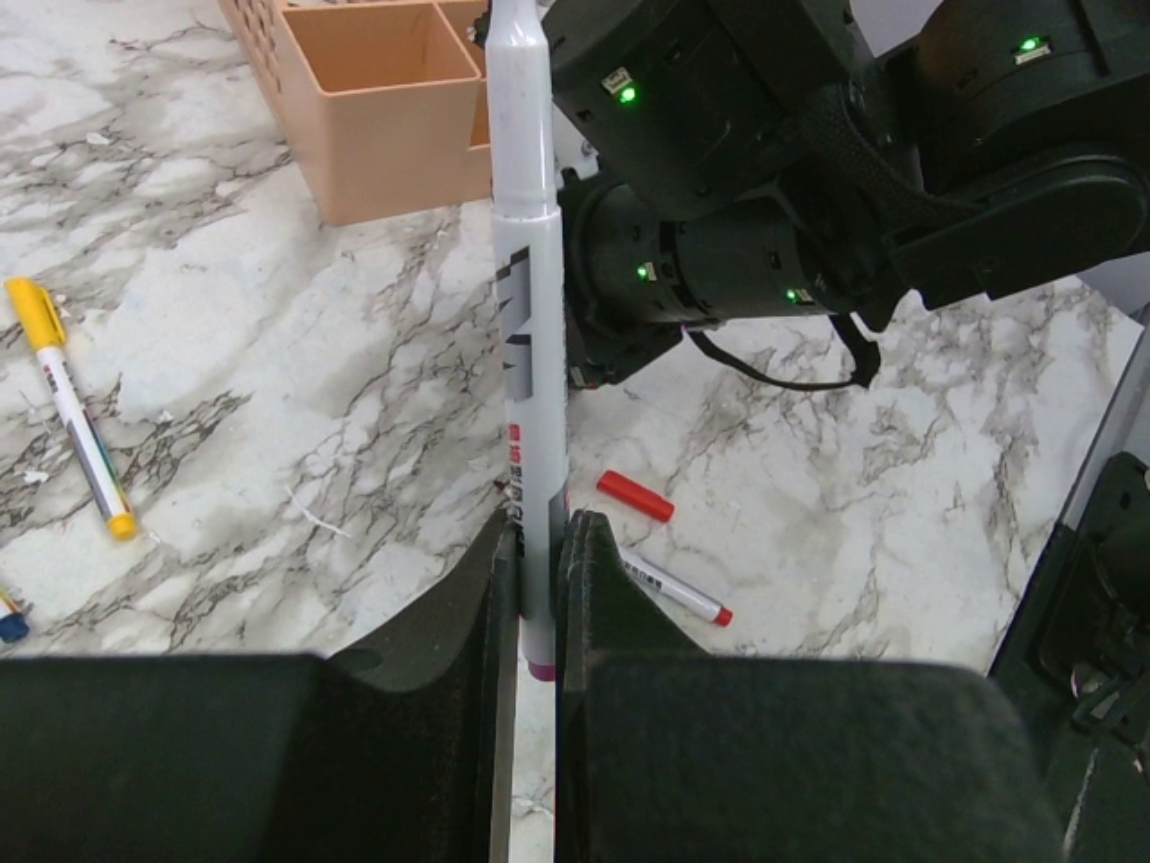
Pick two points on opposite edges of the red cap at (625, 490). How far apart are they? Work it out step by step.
Physical span ≈ 4.3 cm
Edges: (600, 477), (673, 515)
Span in pixels = √((673 - 600)² + (515 - 477)²) = 82 px
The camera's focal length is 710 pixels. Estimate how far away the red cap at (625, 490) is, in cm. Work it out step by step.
Distance = focal length · physical span / span in pixels = 710 · 4.3 / 82 = 37.2 cm
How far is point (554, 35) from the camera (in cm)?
18.5
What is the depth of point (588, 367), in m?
0.302
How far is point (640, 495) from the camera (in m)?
0.365
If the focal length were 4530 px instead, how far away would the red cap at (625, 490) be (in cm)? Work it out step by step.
Distance = focal length · physical span / span in pixels = 4530 · 4.3 / 82 = 237.5 cm
